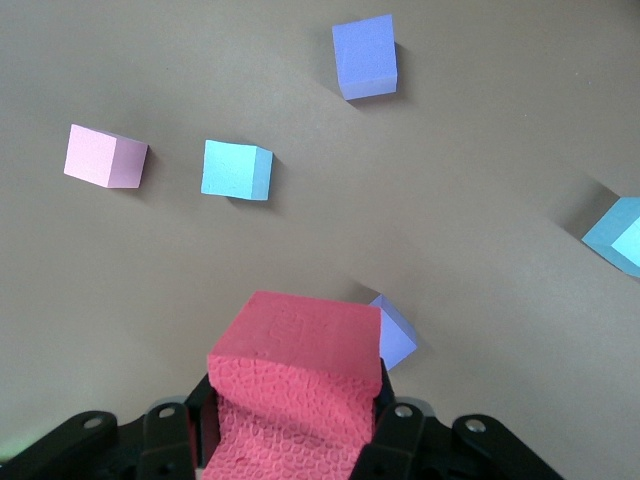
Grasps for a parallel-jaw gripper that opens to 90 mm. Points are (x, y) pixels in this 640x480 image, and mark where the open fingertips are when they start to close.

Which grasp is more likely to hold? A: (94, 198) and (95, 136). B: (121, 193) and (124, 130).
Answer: B

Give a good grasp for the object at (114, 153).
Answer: [[92, 125], [121, 192]]

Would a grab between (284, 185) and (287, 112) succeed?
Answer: No

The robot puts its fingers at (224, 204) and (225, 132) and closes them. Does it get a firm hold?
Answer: Yes

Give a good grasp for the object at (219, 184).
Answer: [[235, 209], [239, 132]]

